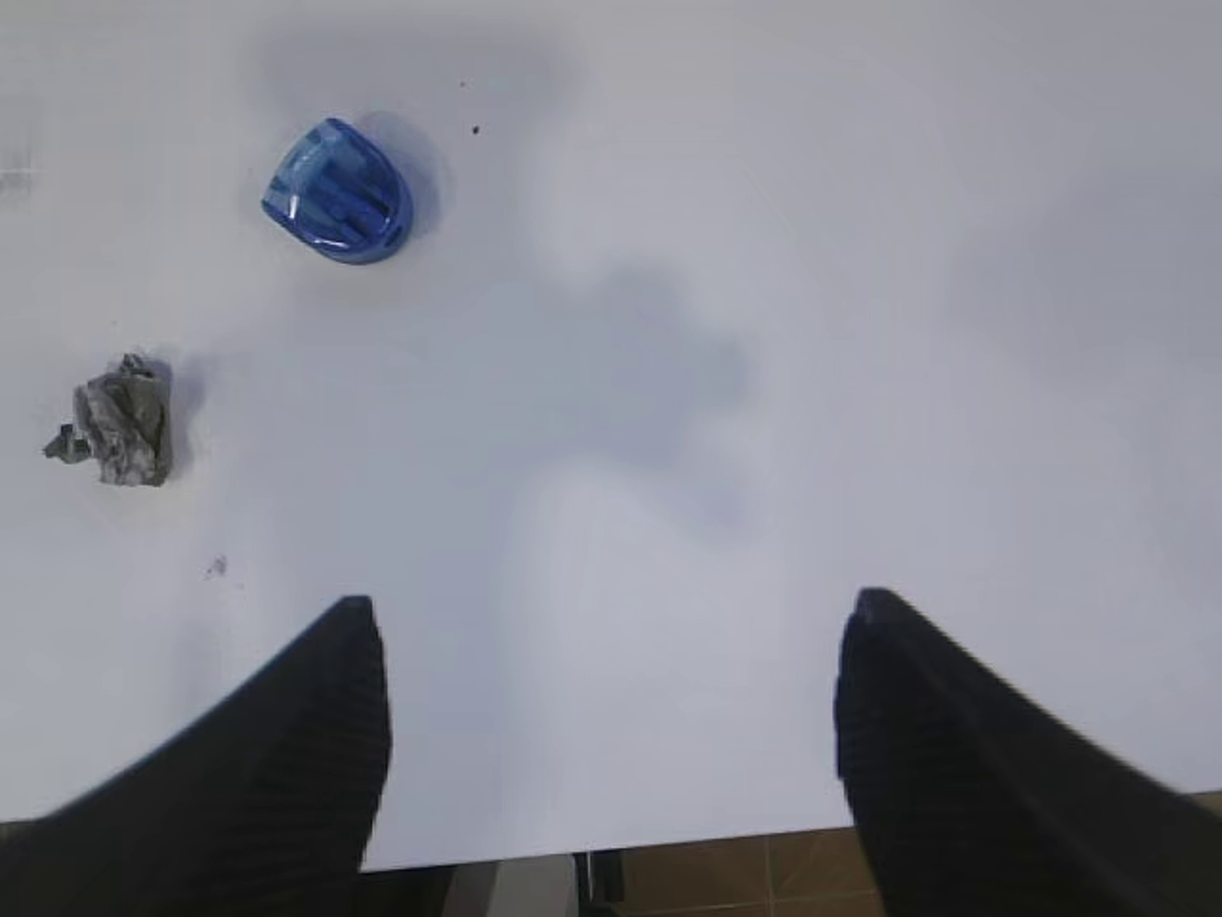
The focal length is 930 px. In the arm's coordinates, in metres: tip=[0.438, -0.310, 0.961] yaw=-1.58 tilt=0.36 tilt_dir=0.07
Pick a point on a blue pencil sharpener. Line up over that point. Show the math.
Blue pencil sharpener: at (337, 191)
Where the gripper would land: (612, 468)
Gap right in the picture ≈ -0.082 m
Gap up in the picture ≈ 0.084 m
Picture right, in the arm's axes = (cos(yaw), sin(yaw)) = (cos(-1.58), sin(-1.58)) = (-0.009, -1.000)
Picture up, in the arm's axes = (-sin(yaw), cos(yaw)) = (1.000, -0.009)
Move = gap right × picture right + gap up × picture up = -0.082 × (-0.009, -1.000) + 0.084 × (1.000, -0.009) = (0.085, 0.081) m
Target = tip + move = (0.438, -0.310) + (0.085, 0.081) = (0.523, -0.229) m
Length of the move = √(0.085² + 0.081²) = 0.117 m
Already lined up (within 0.02 m)? 0.117 ≥ 0.02, so no
